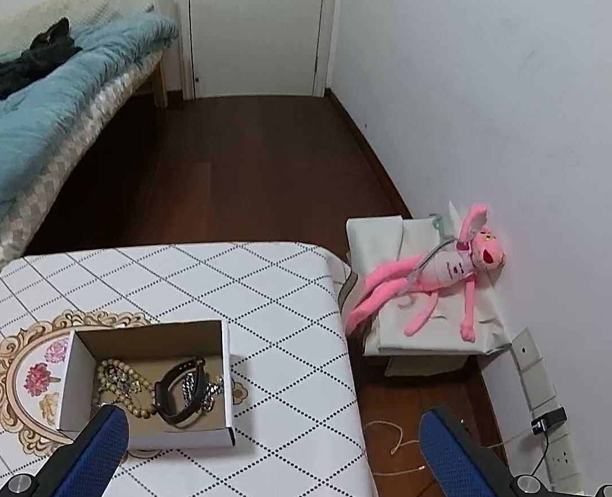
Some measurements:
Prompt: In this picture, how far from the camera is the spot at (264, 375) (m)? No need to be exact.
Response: The spot at (264, 375) appears at a camera distance of 0.39 m.

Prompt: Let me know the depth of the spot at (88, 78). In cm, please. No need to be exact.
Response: In camera coordinates, the spot at (88, 78) has a depth of 93 cm.

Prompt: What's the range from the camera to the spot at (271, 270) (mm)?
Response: Measured from the camera, the spot at (271, 270) is 509 mm away.

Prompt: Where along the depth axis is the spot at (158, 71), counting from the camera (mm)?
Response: The spot at (158, 71) lies at roughly 1830 mm from the camera.

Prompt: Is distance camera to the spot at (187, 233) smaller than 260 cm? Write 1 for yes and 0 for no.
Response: 1

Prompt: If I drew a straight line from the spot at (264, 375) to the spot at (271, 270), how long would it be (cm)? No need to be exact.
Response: Taking depth into account, the spot at (264, 375) and the spot at (271, 270) are 17 cm apart.

